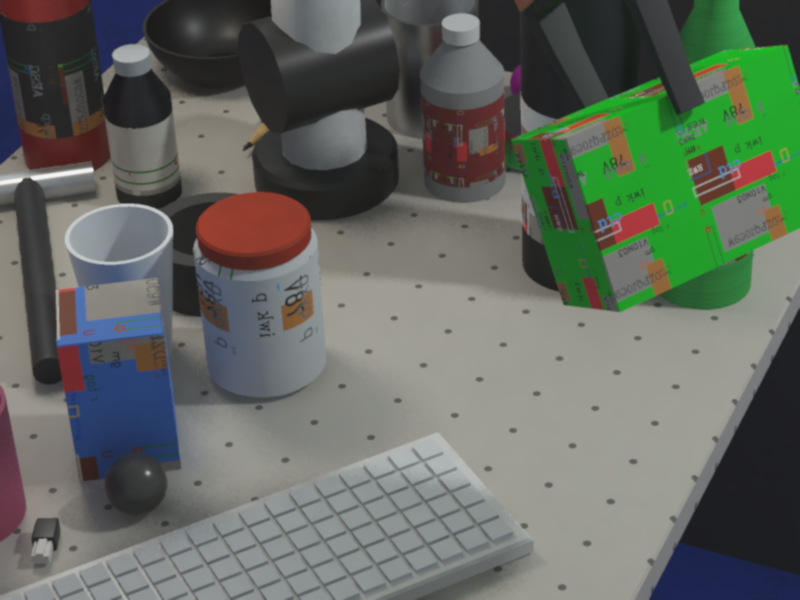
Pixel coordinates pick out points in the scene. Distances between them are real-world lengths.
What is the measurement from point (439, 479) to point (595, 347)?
7.96 inches

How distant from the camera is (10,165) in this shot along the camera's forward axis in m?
1.808

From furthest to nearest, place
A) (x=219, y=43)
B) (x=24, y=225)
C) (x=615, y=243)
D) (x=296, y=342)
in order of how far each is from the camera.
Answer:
(x=219, y=43), (x=24, y=225), (x=296, y=342), (x=615, y=243)

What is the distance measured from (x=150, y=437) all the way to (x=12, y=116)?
72.22 inches

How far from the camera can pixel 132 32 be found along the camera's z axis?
3397mm

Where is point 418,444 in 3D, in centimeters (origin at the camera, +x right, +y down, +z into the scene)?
(1.3, 10.0, 145.5)

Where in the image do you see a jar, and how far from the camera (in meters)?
[260, 294], 1.469 meters

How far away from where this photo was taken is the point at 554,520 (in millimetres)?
1411

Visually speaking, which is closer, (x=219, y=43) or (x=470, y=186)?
(x=470, y=186)

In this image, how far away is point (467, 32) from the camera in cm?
166.0

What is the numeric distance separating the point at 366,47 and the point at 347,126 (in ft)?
0.236

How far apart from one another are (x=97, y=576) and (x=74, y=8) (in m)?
0.547

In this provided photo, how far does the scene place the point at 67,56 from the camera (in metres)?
1.723

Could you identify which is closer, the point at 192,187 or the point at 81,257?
the point at 81,257

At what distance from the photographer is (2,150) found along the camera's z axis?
3116mm

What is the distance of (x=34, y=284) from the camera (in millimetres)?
1617

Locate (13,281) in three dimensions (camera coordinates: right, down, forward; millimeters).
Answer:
(-308, -15, 1666)

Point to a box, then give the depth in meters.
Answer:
(116, 374), 1.414 meters

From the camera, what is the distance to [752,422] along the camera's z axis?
7.289 ft
